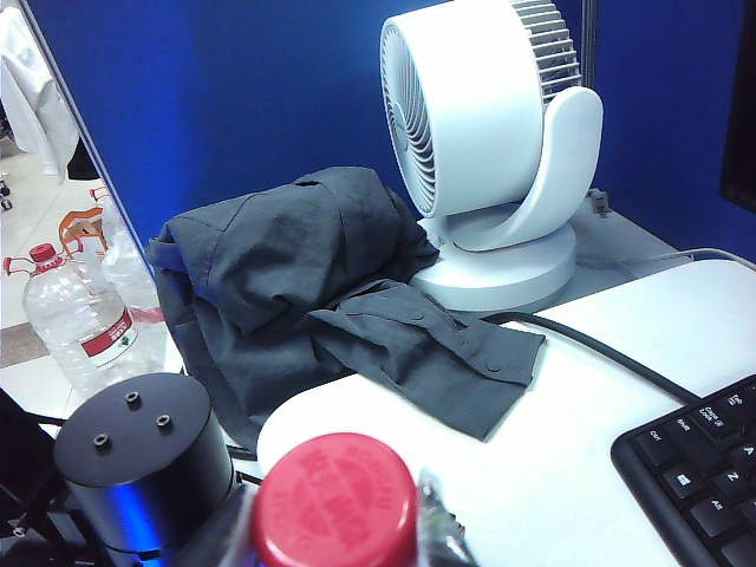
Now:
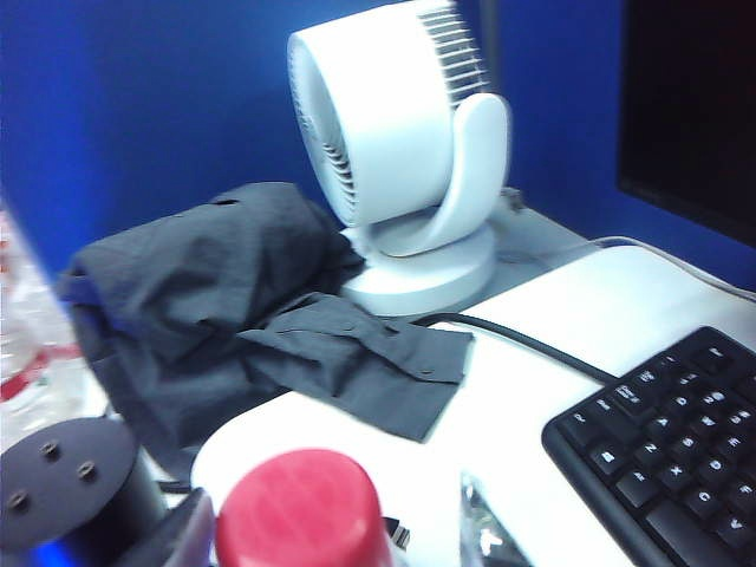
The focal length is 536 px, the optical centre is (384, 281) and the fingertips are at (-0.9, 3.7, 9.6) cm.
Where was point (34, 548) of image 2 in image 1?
[112, 488]
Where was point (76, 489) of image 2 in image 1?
[152, 438]
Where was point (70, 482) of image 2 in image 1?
[148, 431]
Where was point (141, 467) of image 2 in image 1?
[212, 427]
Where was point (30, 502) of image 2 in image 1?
[111, 445]
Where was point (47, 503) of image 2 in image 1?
[126, 448]
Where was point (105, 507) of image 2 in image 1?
[177, 458]
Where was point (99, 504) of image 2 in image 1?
[172, 456]
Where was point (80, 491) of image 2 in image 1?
[156, 441]
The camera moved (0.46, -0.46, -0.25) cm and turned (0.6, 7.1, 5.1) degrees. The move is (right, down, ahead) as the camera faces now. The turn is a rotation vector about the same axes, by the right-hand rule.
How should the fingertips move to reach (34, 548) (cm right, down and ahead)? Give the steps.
Same point in image 1: (112, 488)
Lens distortion: small
Corrected for the turn = (112, 488) rotated by (-0.6, -7.1, -5.1) degrees = (43, 538)
Parallax in y = 538 - 548 = -10 px
Pixels from centre = 538 - 281 = 257 px
Depth = (focal length * move down - pixels from centre * move ahead) / parallax = (536 * (-0.46) - 257 * (-0.25)) / (-10) = (-246.56 - (-64.25)) / (-10) = -182.31 / (-10) = 18.2 cm
Right of the camera = (x - centre x) * depth / focal length = (34 - 384) * 18.2 / 536 = -11.9 cm
Down from the camera = (y - centre y) * depth / focal length = (548 - 281) * 18.2 / 536 = 9.1 cm
From the fingertips = (right, down, depth) - fingertips = (-11.9, 9.1, 18.2) - (-0.9, 3.7, 9.6) = (-11.0, 5.4, 8.6) cm
Between the fingers? no
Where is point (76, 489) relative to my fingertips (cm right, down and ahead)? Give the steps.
Same point in image 1: (152, 438)
Lens distortion: small
Corrected for the turn = (152, 438) rotated by (-0.6, -7.1, -5.1) degrees = (84, 479)
Parallax in y = 479 - 489 = -10 px
Pixels from centre = 479 - 281 = 198 px
Depth = (focal length * move down - pixels from centre * move ahead) / parallax = (536 * (-0.46) - 198 * (-0.25)) / (-10) = (-246.56 - (-49.5)) / (-10) = -197.06 / (-10) = 19.7 cm
Right of the camera = (x - centre x) * depth / focal length = (76 - 384) * 19.7 / 536 = -11.3 cm
Down from the camera = (y - centre y) * depth / focal length = (489 - 281) * 19.7 / 536 = 7.6 cm
From the fingertips = (right, down, depth) - fingertips = (-11.3, 7.6, 19.7) - (-0.9, 3.7, 9.6) = (-10.4, 3.9, 10.1) cm
Between the fingers? no
